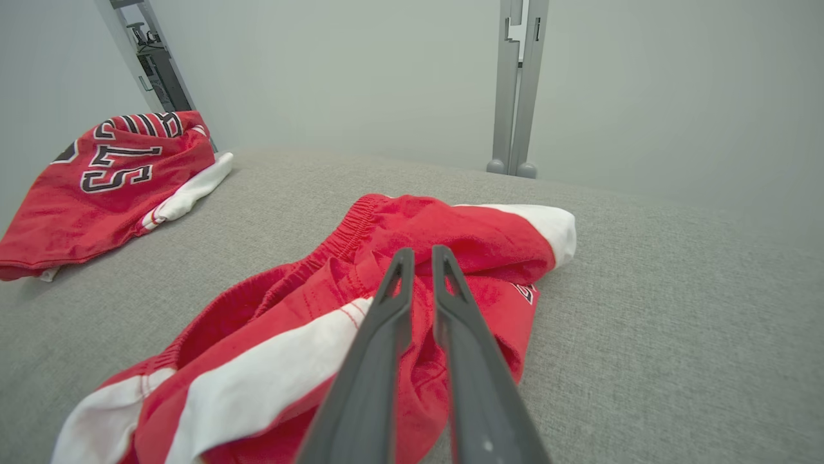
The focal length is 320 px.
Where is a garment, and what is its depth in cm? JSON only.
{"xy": [132, 173], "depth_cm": 32.6}
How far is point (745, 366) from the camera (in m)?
0.165
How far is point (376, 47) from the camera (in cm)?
65.7
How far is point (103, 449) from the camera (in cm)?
12.1
